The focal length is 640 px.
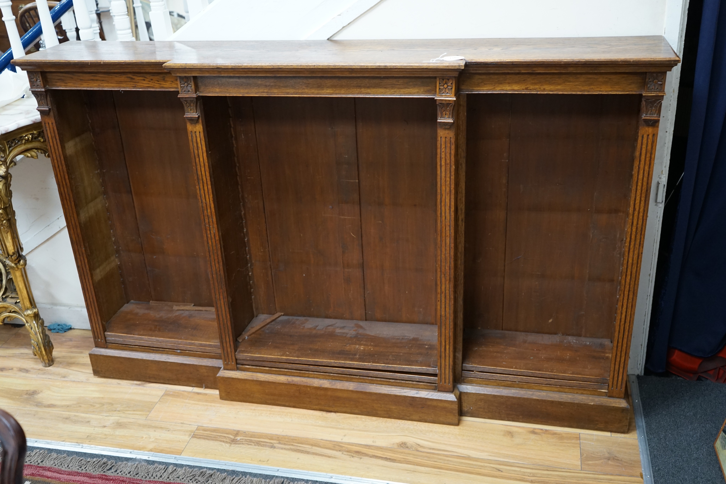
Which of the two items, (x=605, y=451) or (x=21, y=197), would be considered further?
(x=21, y=197)

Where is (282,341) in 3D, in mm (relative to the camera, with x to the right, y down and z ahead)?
(-328, 403, 2613)

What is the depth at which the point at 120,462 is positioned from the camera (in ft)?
7.61

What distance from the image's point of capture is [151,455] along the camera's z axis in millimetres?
2346

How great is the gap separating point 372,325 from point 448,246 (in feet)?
2.17

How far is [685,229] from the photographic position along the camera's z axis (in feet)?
7.67

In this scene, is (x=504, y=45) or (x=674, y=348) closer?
(x=504, y=45)

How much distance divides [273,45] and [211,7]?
304 mm

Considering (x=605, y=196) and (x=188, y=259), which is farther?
(x=188, y=259)

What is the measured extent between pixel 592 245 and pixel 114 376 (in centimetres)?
203

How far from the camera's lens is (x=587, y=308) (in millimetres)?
2455

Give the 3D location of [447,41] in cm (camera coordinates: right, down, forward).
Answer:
(29, -68, 219)

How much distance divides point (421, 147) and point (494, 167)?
0.89ft

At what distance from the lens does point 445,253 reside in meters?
2.18

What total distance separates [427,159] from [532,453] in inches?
43.7

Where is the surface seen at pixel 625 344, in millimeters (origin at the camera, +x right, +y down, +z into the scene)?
(890, 349, 2184)

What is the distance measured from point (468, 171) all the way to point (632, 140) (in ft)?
1.82

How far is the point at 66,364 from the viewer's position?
9.43ft

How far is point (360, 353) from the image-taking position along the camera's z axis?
250 cm

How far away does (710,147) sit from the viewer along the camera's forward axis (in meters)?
2.22

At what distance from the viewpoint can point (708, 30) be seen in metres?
2.07
